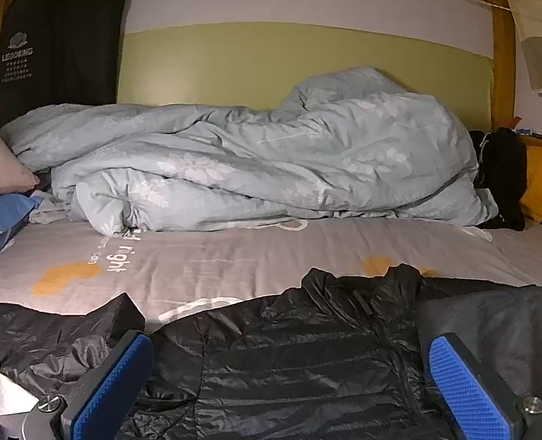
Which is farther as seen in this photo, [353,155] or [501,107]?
[501,107]

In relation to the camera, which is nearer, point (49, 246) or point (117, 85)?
point (49, 246)

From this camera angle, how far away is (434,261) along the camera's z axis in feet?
1.832

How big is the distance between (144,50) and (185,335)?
968 mm

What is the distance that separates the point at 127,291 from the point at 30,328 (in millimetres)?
175

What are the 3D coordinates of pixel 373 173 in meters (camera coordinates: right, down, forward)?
(0.230, -0.106, 0.707)

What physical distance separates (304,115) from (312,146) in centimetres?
9.5

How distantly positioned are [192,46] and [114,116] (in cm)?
38.9

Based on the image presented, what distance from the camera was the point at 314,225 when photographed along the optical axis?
0.712 metres

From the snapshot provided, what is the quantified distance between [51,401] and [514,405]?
12.3 cm

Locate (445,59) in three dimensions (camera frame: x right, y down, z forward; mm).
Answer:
(668, -642, 1033)

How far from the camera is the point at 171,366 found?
0.311m

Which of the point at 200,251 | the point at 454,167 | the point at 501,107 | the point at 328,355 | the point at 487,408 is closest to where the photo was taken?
the point at 487,408

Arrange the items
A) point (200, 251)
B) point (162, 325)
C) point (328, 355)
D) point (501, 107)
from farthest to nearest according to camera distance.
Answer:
point (501, 107), point (200, 251), point (162, 325), point (328, 355)

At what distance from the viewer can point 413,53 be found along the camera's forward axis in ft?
3.346

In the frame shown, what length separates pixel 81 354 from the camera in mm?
270

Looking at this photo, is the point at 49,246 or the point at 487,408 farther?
the point at 49,246

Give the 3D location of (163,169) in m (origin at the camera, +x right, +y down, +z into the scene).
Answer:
(-0.231, -0.110, 0.670)

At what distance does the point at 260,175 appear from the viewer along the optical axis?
2.278 feet

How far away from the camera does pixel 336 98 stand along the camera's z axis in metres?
0.949

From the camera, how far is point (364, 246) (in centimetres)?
62.9

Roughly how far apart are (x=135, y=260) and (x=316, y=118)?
0.536 metres

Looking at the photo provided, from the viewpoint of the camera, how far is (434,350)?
10.0 cm
